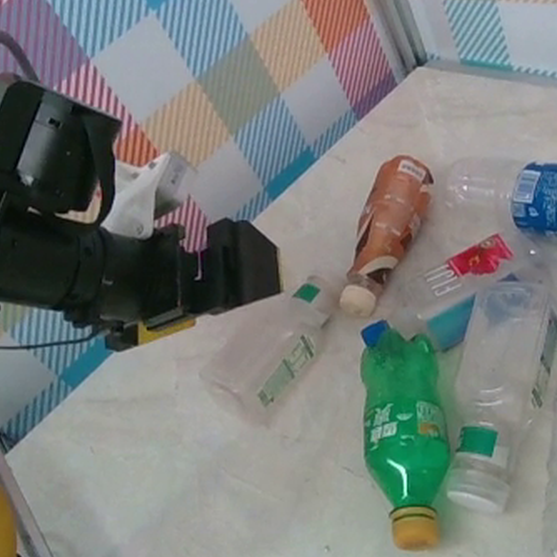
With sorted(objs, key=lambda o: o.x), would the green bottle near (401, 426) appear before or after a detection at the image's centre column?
After
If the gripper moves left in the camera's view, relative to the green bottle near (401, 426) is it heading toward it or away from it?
Away from it
